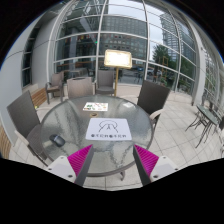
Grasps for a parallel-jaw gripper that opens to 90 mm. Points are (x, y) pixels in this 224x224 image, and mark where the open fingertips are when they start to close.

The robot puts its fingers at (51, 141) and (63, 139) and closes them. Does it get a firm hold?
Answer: No

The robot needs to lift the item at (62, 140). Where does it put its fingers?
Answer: [[53, 145], [60, 135]]

